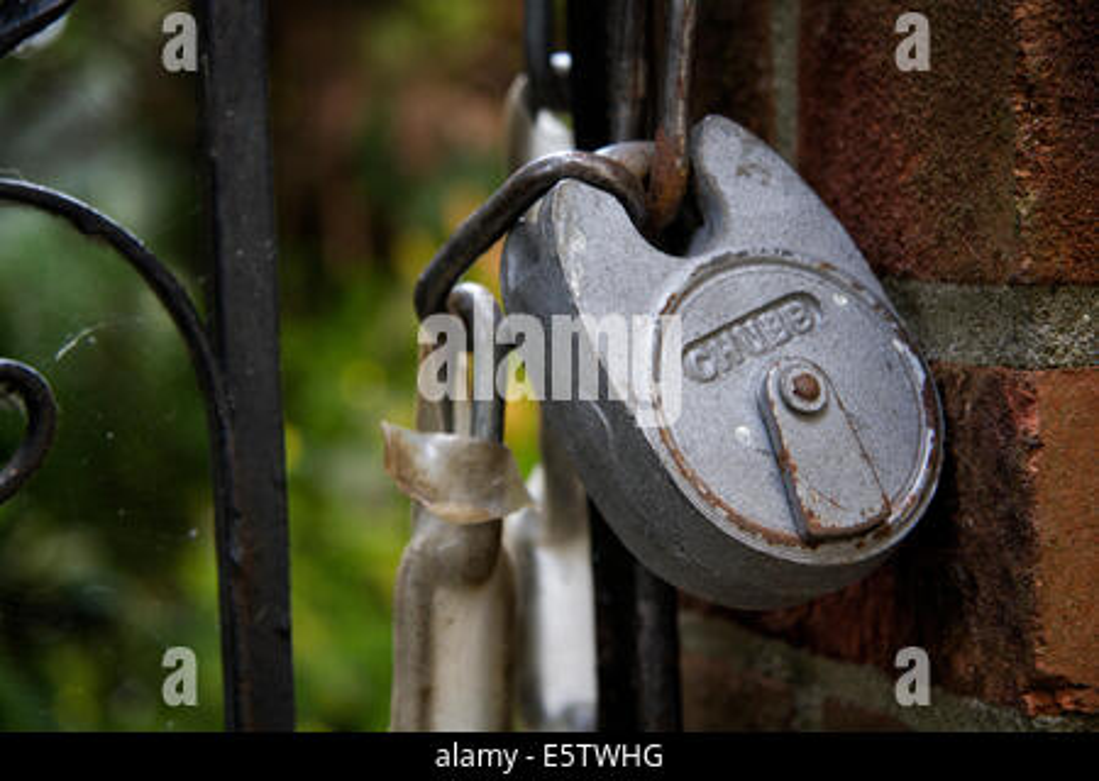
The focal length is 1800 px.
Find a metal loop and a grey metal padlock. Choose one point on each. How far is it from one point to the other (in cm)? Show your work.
Metal loop: at (514, 208), depth ≈ 31.1 cm
Grey metal padlock: at (750, 381), depth ≈ 29.9 cm
Difference across the image ≈ 5.0 cm
Depth difference = 31.1 - 29.9 = 1.2 cm
Straight-line distance = sqrt(difference across the image^2 + depth difference^2) = sqrt(5.0^2 + 1.2^2) = 5.1 cm
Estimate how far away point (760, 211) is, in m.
0.314
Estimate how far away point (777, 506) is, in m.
0.293
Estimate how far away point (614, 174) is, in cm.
30.5
